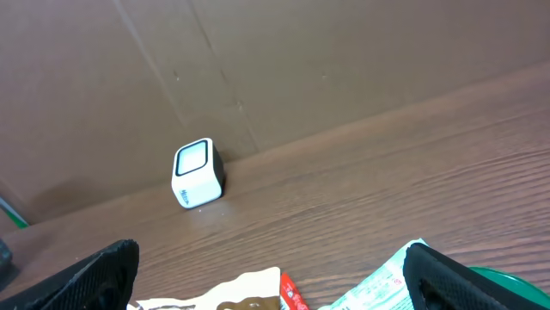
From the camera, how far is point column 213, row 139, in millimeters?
664

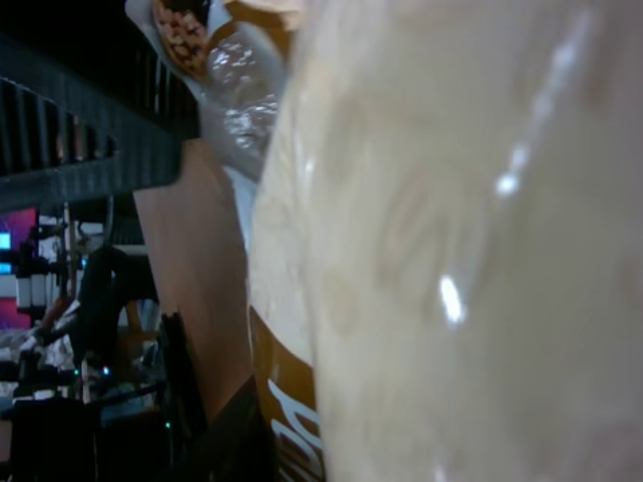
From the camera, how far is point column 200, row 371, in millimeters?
462

